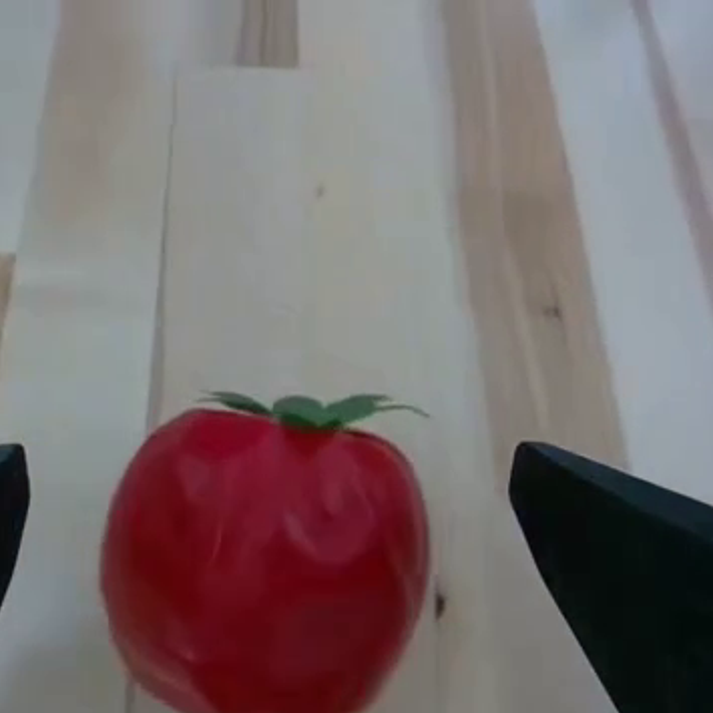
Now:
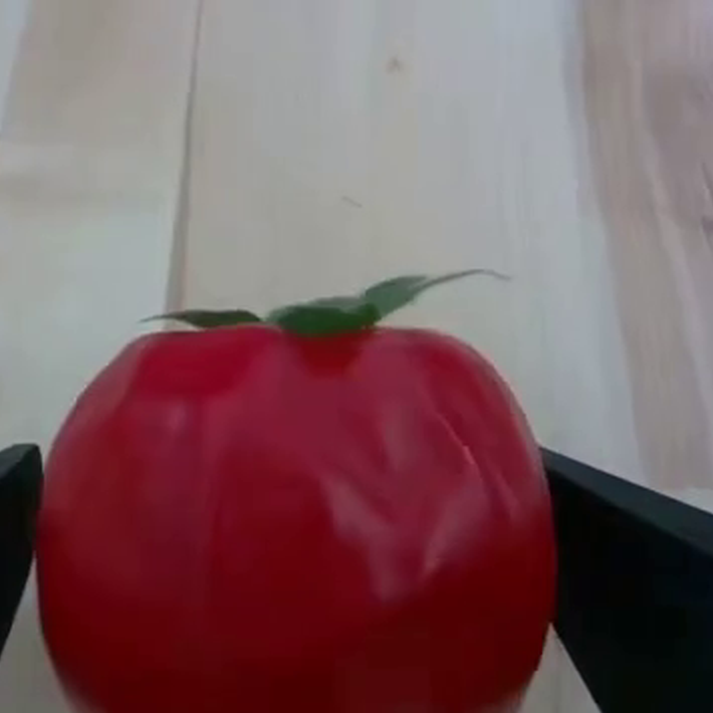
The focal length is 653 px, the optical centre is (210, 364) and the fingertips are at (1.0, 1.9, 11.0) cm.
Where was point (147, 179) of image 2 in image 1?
[132, 287]
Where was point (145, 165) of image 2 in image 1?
[130, 277]
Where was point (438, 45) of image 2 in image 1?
[353, 175]
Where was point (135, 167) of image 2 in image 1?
[123, 278]
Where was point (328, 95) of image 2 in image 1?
[270, 217]
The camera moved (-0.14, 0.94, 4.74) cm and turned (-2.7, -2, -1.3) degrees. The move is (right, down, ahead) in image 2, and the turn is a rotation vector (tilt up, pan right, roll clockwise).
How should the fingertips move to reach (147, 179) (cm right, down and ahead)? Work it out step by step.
In image 1: (132, 287)
Lens distortion: small
Without the rotation = (132, 287) rotated by (2.7, 2, 1.3) degrees = (157, 254)
Shift in y = 254 − 179 = 75 px
Pixels from centre = 254 − 364 = -110 px
Depth = (focal length × move down − pixels from centre × move ahead) / shift = (653 × 0.94 − (-110) × 4.74) / 75 = (613.82 − (-521.4)) / 75 = 1135.22 / 75 = 15.1 cm
Right of the camera = (x − centre x) × depth / focal length = (147 − 210) × 15.1 / 653 = -1.5 cm
Down from the camera = (y − centre y) × depth / focal length = (179 − 364) × 15.1 / 653 = -4.3 cm
From the fingertips = (right, down, depth) − fingertips = (-1.5, -4.3, 15.1) − (1.0, 1.9, 11.0) = (-2.5, -6.2, 4.1) cm
Would the fingertips close on that exact spot? no
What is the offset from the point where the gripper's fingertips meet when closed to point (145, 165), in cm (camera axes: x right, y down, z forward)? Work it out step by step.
In image 1: (130, 277)
Lens distortion: small
Without the rotation = (130, 277) rotated by (2.7, 2, 1.3) degrees = (155, 244)
Shift in y = 244 − 165 = 79 px
Pixels from centre = 244 − 364 = -120 px
Depth = (focal length × move down − pixels from centre × move ahead) / shift = (653 × 0.94 − (-120) × 4.74) / 79 = (613.82 − (-568.8)) / 79 = 1182.62 / 79 = 15.0 cm
Right of the camera = (x − centre x) × depth / focal length = (145 − 210) × 15.0 / 653 = -1.5 cm
Down from the camera = (y − centre y) × depth / focal length = (165 − 364) × 15.0 / 653 = -4.6 cm
From the fingertips = (right, down, depth) − fingertips = (-1.5, -4.6, 15.0) − (1.0, 1.9, 11.0) = (-2.5, -6.5, 4.0) cm
Would the fingertips close on that exact spot? no
